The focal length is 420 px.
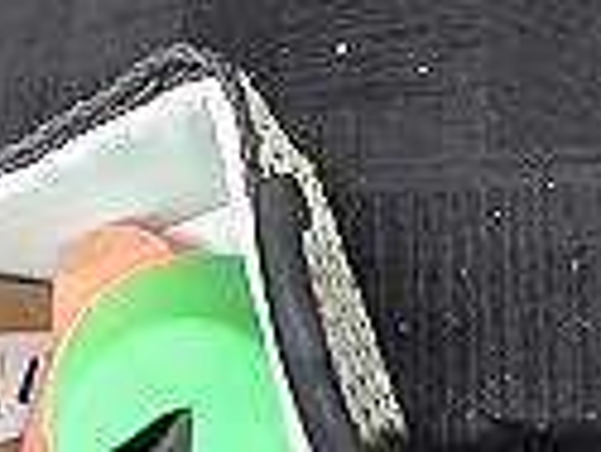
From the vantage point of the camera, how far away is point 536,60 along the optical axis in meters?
0.32

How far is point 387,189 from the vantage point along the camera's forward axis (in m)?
0.34

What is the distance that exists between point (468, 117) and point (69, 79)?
0.42 metres

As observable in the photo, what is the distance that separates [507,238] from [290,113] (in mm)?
197

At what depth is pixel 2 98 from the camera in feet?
1.62

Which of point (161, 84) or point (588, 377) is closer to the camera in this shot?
point (161, 84)

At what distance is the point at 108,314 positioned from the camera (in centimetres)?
23.8

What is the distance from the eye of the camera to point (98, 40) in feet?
1.51

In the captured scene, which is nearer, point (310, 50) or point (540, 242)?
point (540, 242)

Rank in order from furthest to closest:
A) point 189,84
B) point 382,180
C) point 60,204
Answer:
point 382,180 → point 60,204 → point 189,84

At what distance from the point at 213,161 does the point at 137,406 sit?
0.15m

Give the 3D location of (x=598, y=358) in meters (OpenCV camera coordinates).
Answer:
(0.184, 0.082, 0.278)

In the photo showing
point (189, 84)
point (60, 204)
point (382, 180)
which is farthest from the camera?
point (382, 180)

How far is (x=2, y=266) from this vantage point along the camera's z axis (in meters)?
0.32

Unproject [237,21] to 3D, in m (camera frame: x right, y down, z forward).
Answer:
(-0.061, -0.200, 0.407)

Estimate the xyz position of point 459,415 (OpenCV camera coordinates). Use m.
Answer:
(0.106, 0.128, 0.293)

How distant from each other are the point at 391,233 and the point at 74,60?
16.21 inches

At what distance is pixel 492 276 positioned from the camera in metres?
0.30

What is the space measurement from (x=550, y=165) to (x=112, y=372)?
1.008ft

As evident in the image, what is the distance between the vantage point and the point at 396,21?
0.36 metres

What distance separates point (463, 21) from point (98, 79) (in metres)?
0.37

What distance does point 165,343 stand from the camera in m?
0.20

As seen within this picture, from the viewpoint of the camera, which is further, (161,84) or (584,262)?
(584,262)
